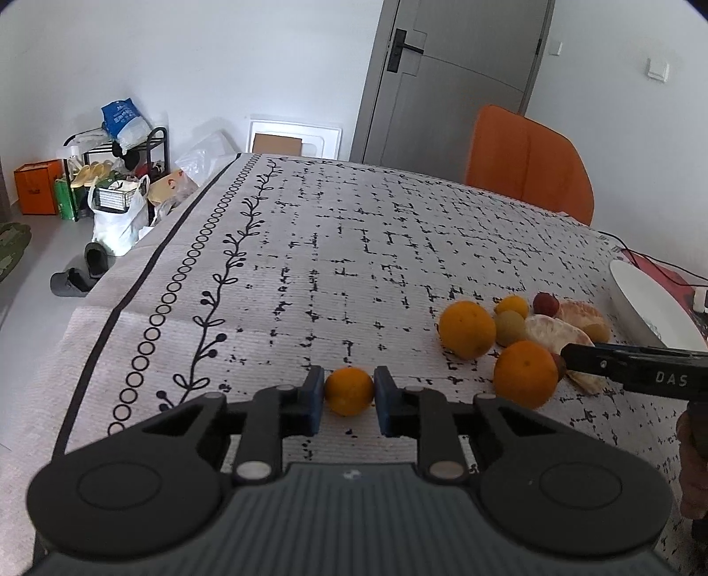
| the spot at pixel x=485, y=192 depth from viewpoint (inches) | 20.1 |
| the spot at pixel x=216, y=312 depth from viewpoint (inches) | 7.8 |
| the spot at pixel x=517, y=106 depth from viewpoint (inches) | 56.8 |
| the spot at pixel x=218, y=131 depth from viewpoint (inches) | 55.5 |
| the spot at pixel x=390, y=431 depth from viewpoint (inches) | 3.8 |
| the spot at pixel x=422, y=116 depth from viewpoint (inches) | 59.1 |
